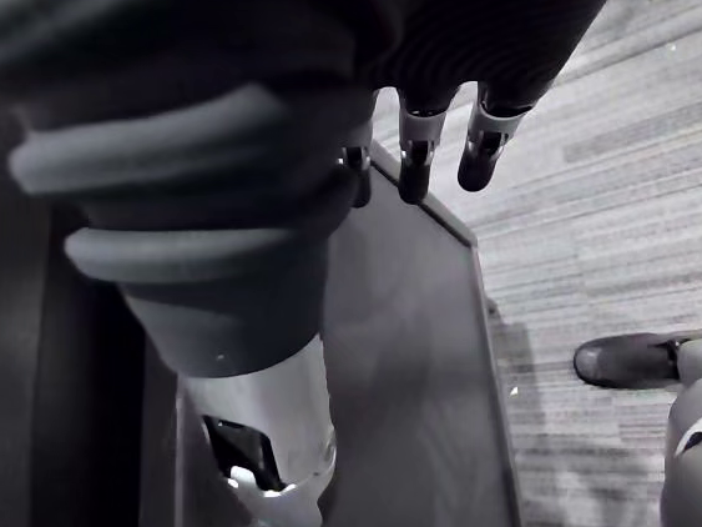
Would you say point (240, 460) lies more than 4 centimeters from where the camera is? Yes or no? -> yes
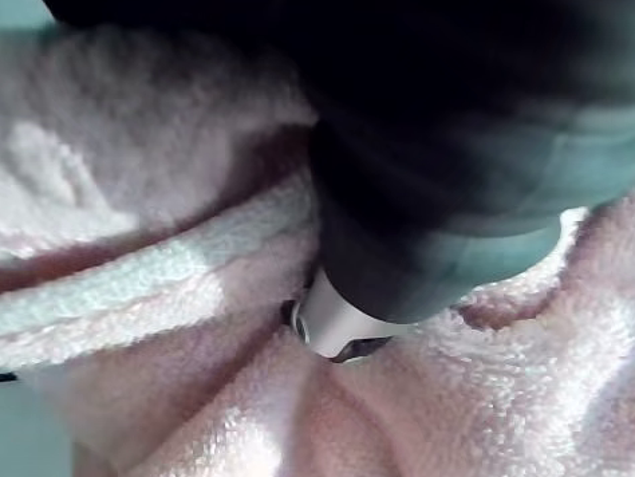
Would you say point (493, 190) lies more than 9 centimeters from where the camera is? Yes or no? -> no
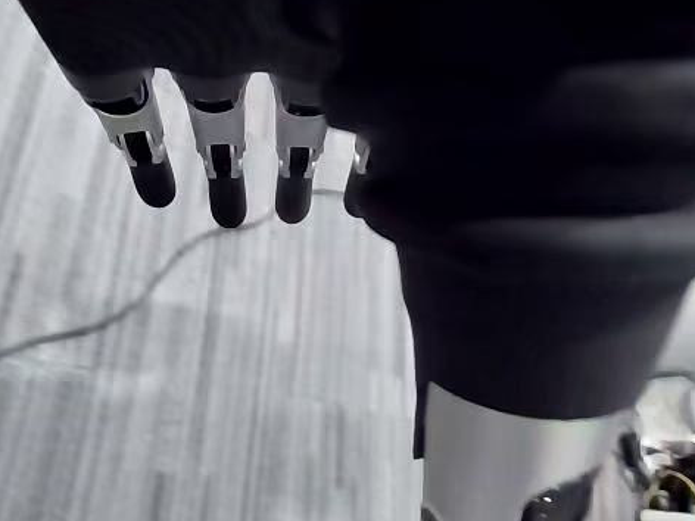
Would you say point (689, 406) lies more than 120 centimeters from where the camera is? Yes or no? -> yes
